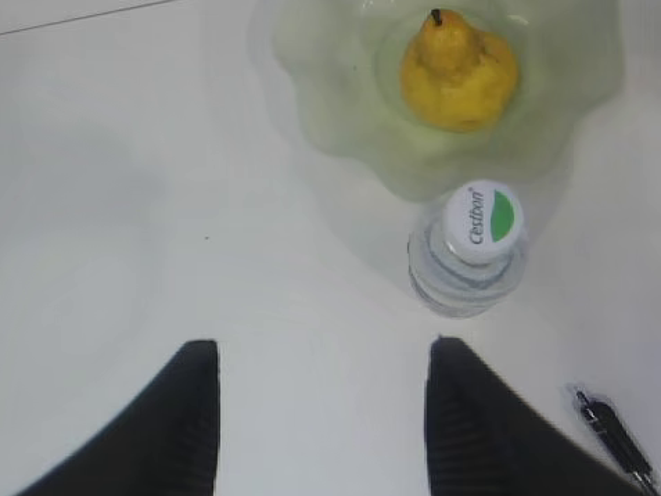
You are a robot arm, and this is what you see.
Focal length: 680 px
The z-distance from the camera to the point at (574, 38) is 0.440 metres.
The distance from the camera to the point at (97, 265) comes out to 0.485 metres.
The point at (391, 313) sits 0.454 metres from the camera.
